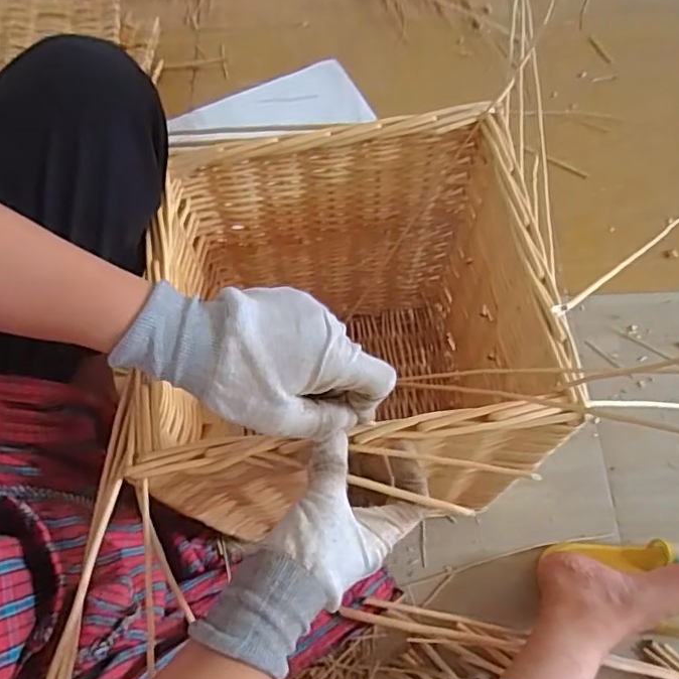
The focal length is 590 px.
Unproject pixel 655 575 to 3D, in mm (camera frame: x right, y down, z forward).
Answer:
(345, 258, 640)

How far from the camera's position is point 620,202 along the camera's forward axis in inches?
36.38

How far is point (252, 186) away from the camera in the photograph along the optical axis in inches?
22.79

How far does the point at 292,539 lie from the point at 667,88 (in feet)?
3.46

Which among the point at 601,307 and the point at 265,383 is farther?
the point at 601,307

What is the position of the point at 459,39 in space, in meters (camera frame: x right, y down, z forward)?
(0.221, -0.550, 1.082)

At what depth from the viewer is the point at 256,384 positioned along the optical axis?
1.092 feet

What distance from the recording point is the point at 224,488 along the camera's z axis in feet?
1.61

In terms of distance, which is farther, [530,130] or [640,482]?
[640,482]

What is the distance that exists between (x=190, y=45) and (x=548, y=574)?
102.4 cm

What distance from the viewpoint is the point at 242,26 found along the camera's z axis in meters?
1.14

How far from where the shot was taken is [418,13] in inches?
43.14

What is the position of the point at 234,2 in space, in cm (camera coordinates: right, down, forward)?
(-20.6, -65.8, 115.5)

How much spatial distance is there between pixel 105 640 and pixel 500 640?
1.392 ft

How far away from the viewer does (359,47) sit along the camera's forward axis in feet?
3.67

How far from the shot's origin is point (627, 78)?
1.03m

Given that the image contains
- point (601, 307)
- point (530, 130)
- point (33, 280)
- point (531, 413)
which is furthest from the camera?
point (601, 307)

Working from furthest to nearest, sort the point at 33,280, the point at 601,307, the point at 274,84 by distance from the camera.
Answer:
the point at 274,84, the point at 601,307, the point at 33,280

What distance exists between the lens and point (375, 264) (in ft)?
2.39

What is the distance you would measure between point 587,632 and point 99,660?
0.46 m

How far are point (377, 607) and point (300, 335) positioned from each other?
1.527ft

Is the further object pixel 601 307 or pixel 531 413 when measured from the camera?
pixel 601 307

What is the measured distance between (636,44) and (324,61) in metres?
0.57
